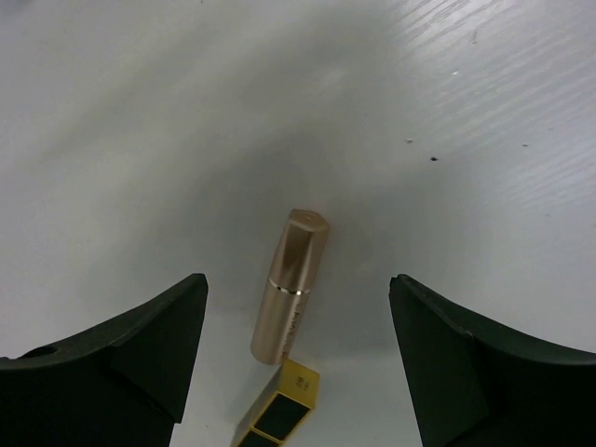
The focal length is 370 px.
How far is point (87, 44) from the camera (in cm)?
14.9
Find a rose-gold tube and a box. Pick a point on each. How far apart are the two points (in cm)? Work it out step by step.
Rose-gold tube: at (294, 265), depth ≈ 15.9 cm
Box: at (286, 400), depth ≈ 18.9 cm
Difference across the image ≈ 7.4 cm
Depth difference = 18.9 - 15.9 = 3.0 cm
Total distance = sqrt(difference across the image^2 + depth difference^2) = sqrt(7.4^2 + 3.0^2) = 8.0 cm
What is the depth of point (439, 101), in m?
0.138
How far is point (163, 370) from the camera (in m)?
0.102
